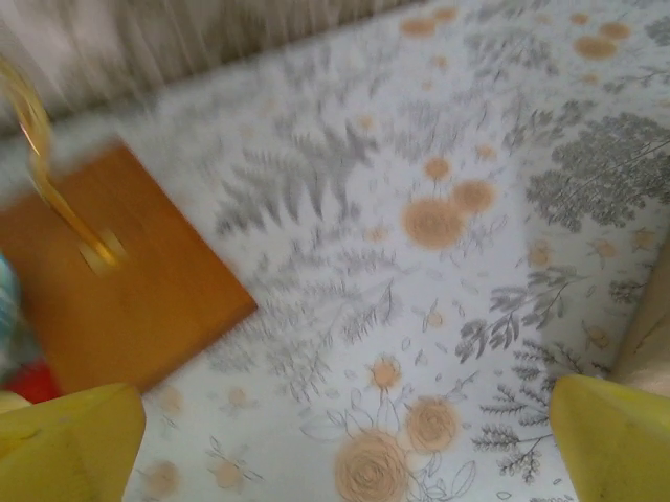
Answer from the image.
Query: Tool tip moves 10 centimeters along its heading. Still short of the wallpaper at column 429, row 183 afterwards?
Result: yes
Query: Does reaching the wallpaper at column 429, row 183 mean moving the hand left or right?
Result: right
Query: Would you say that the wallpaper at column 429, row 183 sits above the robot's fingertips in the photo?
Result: yes
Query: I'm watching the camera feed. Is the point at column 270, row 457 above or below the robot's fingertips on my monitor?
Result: below
